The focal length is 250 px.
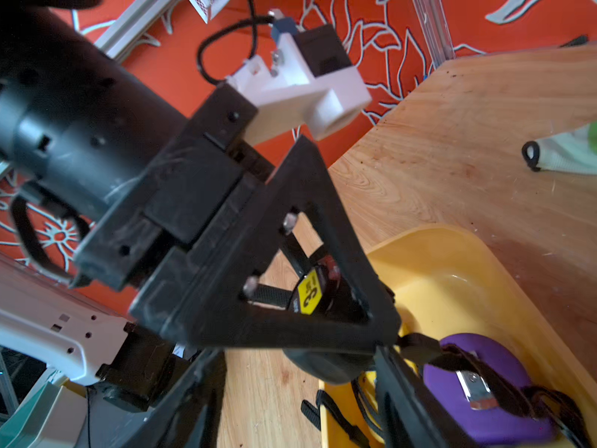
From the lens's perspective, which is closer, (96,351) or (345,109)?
(345,109)

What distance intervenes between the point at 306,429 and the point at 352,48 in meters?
0.647

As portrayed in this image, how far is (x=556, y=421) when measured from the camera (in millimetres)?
148

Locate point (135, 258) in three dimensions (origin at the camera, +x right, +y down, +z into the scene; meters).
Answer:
(-0.042, 0.008, 0.066)

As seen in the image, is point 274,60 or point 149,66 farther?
point 149,66

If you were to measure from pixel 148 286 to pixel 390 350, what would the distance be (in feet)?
0.262

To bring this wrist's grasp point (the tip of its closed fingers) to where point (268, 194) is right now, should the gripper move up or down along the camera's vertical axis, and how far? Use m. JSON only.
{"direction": "up", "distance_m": 0.057}

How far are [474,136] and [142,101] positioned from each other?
434 mm

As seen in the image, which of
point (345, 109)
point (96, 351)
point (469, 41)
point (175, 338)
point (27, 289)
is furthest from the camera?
point (469, 41)

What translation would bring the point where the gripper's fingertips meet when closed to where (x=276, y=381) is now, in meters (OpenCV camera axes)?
(-0.030, 0.136, 0.225)

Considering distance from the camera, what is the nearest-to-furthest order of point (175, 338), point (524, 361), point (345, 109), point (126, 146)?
1. point (175, 338)
2. point (126, 146)
3. point (345, 109)
4. point (524, 361)

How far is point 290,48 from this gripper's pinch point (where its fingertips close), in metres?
0.126

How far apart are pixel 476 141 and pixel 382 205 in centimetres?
15.9

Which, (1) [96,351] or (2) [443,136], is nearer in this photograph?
(1) [96,351]

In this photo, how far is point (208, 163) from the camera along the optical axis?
0.239 ft

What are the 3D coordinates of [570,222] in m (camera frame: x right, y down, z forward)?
(0.255, -0.001, 0.228)

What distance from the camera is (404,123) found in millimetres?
513

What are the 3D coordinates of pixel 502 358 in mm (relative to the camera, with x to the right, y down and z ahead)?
(147, 90, 178)

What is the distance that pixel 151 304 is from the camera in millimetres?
63

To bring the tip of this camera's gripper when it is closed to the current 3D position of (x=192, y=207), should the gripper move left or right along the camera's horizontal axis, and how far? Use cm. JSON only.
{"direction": "left", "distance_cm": 3.2}

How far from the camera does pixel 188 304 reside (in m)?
0.065

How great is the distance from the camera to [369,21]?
541 millimetres

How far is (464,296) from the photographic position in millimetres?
245

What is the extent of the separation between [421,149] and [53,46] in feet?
1.498

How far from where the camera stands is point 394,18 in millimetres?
551

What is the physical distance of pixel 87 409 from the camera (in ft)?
1.881

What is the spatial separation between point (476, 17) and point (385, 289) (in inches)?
25.83
